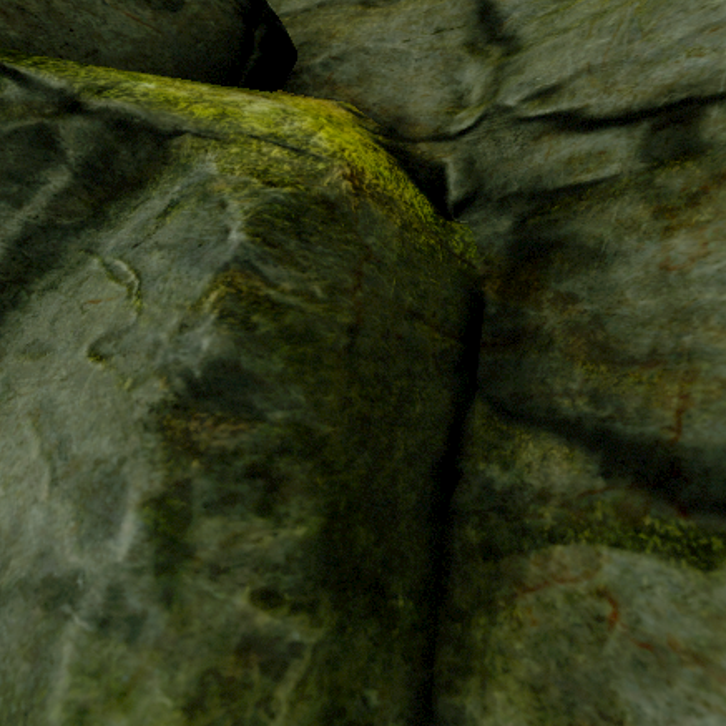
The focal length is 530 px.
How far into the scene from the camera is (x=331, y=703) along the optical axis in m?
0.63

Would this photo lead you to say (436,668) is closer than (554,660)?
No

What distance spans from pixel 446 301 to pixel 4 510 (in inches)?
32.0

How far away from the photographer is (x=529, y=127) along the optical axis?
3.97 feet

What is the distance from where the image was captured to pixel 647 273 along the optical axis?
0.88 m

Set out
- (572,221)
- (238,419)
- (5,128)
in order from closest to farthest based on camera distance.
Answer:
(238,419), (572,221), (5,128)

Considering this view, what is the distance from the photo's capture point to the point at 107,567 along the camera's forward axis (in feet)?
2.25

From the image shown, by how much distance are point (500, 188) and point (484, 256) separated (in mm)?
197

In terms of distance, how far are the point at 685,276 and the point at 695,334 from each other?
0.38ft

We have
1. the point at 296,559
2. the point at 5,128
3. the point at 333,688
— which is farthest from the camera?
the point at 5,128

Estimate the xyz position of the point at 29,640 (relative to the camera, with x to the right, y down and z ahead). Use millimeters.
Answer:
(-396, 328, 695)

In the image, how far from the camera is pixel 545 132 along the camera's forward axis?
3.82ft

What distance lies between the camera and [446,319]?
1066mm

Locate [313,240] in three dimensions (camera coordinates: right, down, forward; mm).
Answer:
(-85, -219, 928)

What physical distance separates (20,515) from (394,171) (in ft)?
3.25

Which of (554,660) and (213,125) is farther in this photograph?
(213,125)

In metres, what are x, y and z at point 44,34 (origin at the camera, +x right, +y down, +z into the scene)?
(-0.77, -0.80, 1.29)

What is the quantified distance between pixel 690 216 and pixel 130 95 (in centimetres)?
114

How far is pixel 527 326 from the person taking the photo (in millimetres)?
1064

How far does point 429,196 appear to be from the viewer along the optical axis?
1.33 metres

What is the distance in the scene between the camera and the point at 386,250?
3.29ft

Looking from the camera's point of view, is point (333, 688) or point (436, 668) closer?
point (333, 688)

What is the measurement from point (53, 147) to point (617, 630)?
4.35 feet
